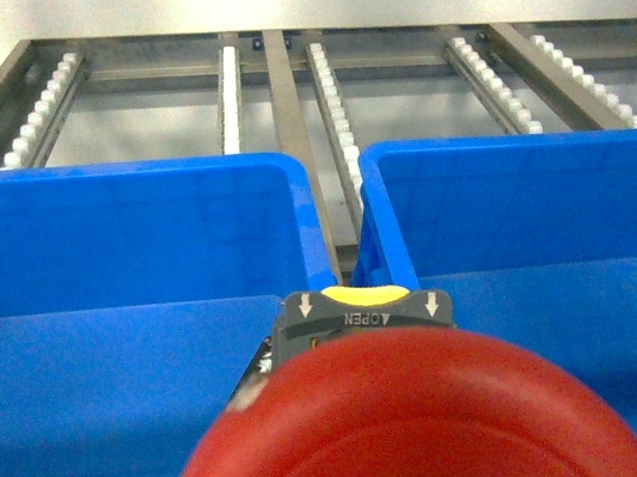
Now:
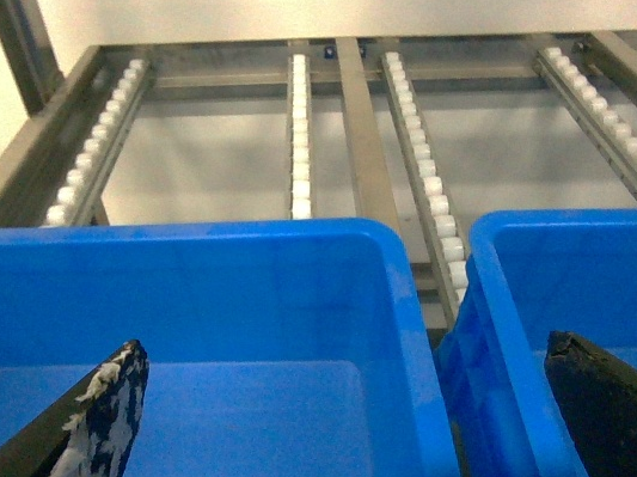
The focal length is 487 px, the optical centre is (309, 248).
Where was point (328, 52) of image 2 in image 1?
[255, 44]
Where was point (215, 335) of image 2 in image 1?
[151, 274]
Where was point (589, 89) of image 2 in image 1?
[488, 71]
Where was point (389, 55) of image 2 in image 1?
[312, 46]
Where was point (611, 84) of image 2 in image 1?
[510, 70]
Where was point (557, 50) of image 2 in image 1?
[462, 40]
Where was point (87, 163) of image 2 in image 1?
[24, 146]
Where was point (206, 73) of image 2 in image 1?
[140, 66]
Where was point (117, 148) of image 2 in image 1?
[54, 134]
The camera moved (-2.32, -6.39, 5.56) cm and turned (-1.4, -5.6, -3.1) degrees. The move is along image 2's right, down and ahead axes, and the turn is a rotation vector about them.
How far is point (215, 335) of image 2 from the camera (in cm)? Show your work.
In image 1: (151, 274)
Lens distortion: small
Without the rotation = (151, 274) rotated by (1.4, 5.6, 3.1) degrees = (201, 254)
Parallax in y = 254 - 335 = -81 px
Pixels from centre = 254 - 248 = 6 px
Depth = (focal length · move down - pixels from centre · move ahead) / parallax = (487 · (-6.39) - 6 · 5.56) / (-81) = (-3111.93 - 33.36) / (-81) = -3145.29 / (-81) = 38.8 cm
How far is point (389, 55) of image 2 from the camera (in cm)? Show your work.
In image 1: (312, 46)
Lens distortion: small
Without the rotation = (312, 46) rotated by (1.4, 5.6, 3.1) degrees = (372, 32)
Parallax in y = 32 - 55 = -23 px
Pixels from centre = 32 - 248 = -216 px
Depth = (focal length · move down - pixels from centre · move ahead) / parallax = (487 · (-6.39) - (-216) · 5.56) / (-23) = (-3111.93 - (-1200.96)) / (-23) = -1910.97 / (-23) = 83.1 cm
